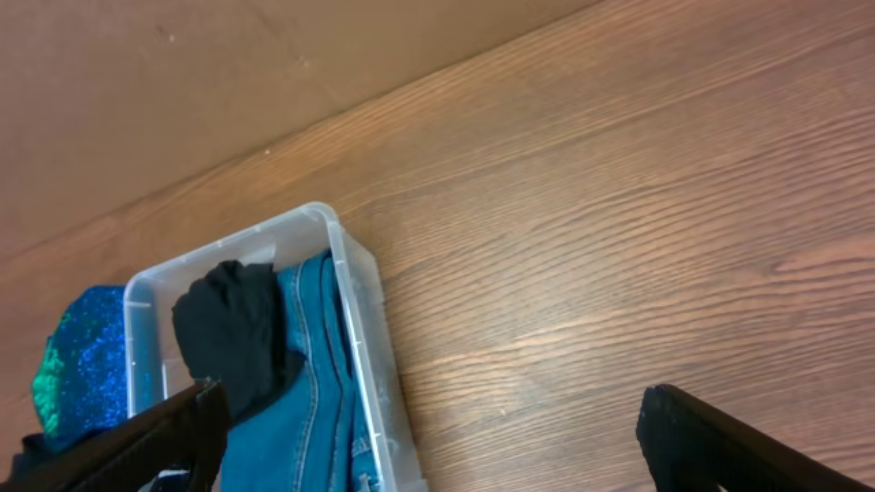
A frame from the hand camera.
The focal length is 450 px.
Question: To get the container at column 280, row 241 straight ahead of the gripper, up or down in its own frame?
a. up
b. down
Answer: b. down

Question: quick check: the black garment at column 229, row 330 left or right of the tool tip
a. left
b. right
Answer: a. left

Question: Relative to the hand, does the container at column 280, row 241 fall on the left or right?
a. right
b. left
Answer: b. left

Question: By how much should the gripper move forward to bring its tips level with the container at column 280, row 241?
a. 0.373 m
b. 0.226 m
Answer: a. 0.373 m

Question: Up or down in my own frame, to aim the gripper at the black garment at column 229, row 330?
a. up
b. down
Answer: b. down

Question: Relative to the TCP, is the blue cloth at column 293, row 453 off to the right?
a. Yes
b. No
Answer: b. No

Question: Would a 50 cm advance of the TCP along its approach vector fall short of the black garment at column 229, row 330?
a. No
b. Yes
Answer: a. No

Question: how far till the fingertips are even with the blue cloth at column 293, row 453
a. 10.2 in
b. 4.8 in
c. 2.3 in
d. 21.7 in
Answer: a. 10.2 in

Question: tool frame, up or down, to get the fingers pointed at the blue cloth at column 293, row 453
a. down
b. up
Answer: a. down

